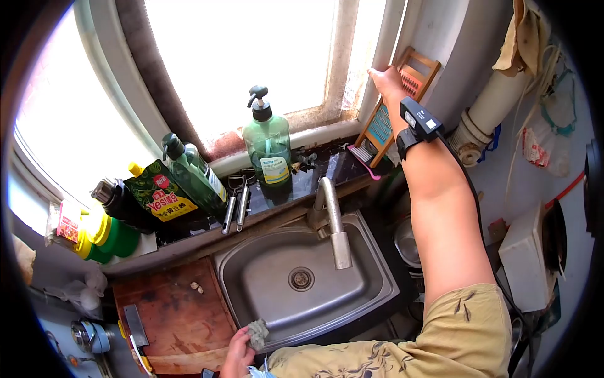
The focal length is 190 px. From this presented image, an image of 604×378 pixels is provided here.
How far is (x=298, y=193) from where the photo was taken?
72.8 cm

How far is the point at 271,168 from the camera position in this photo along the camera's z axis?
43.3 cm

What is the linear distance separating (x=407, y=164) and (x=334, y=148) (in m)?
0.345

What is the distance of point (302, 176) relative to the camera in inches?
29.02

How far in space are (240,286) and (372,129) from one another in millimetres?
763

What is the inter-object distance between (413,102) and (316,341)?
0.679 m

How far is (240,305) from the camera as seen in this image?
67.0 cm

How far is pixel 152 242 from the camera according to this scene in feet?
1.355

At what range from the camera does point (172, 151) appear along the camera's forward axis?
0.279 metres

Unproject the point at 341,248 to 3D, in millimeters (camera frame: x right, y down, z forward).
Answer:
(61, 100, 308)

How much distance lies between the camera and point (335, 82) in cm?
40.8

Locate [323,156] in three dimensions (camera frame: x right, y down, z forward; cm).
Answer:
(5.4, -9.4, 57.4)

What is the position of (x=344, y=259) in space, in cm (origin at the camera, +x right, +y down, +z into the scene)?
(6.5, 11.7, 30.1)

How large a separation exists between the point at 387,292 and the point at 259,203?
0.515 meters

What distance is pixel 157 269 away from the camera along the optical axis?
514 millimetres

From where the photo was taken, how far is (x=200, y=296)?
19.50 inches
